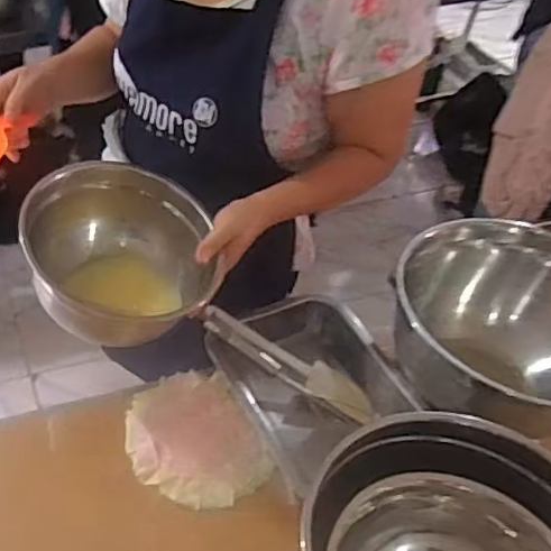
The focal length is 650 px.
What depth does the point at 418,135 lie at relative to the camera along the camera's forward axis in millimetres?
2765

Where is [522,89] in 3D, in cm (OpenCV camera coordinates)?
(44.1, -34.4, 137.0)

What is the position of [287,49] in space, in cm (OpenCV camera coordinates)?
(0.6, -23.5, 72.0)

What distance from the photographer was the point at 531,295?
31.85 inches

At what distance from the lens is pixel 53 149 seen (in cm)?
209.6

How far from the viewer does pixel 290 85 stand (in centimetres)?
74.5

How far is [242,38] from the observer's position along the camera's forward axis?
0.724 m

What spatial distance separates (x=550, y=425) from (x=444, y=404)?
0.101 m

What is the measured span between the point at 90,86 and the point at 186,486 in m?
0.510

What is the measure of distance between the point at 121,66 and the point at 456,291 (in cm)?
48.6

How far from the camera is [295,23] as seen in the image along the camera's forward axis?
0.710 m

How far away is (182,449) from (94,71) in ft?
1.595

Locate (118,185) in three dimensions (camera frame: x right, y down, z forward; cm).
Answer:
(-16.6, -9.4, 67.0)

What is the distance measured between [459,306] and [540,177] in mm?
655

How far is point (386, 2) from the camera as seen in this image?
2.210ft

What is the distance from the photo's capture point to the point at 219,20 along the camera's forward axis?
736mm

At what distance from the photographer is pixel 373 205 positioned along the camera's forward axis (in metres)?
2.285
